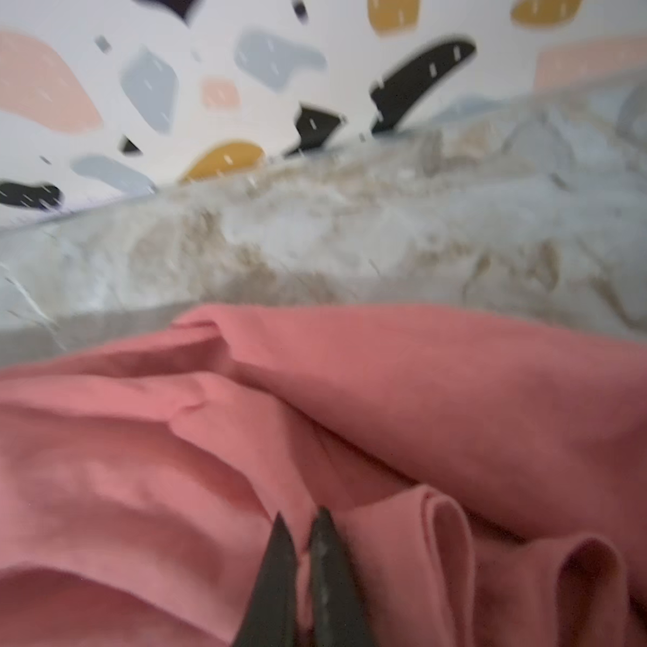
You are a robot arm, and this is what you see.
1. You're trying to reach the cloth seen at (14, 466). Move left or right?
left
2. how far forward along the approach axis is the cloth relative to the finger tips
about 30 mm
